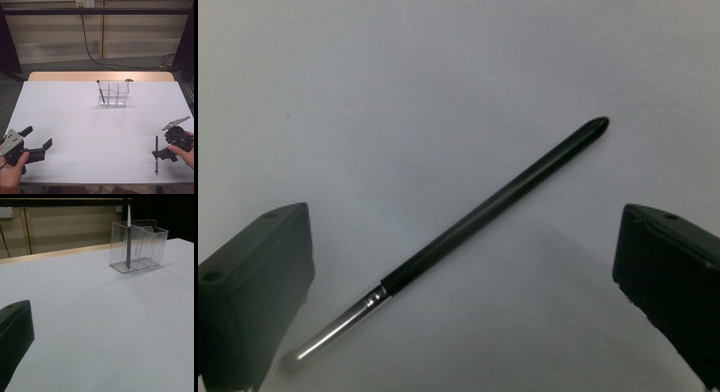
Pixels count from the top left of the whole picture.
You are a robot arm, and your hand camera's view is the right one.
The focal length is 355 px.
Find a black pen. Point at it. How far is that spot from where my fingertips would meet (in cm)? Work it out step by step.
Where the fingertips would meet: at (459, 215), depth ≈ 11.2 cm
Black pen: at (494, 203), depth ≈ 13.2 cm
Ahead = object depth − fingertip depth = 13.2 − 11.2 = 2.0 cm
Right of the fingertips ≈ 1.5 cm
Down from the fingertips ≈ -0.3 cm
Distance = √(ahead² + right² + down²) = √(2.0² + 1.5² + (-0.3)²) = 2.5 cm
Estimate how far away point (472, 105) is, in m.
0.143
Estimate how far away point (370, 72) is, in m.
0.150
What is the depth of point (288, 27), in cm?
15.7
